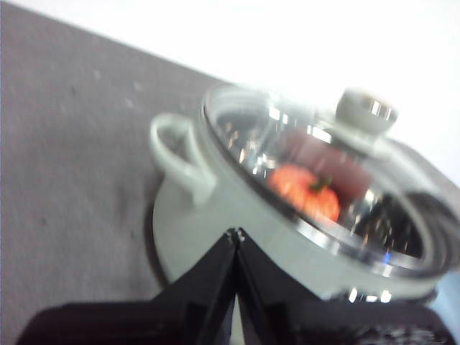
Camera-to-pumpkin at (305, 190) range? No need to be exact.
Approx. 30cm.

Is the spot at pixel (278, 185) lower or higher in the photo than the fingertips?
Higher.

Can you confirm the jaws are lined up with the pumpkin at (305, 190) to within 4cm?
No.

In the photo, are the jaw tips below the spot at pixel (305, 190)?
Yes.

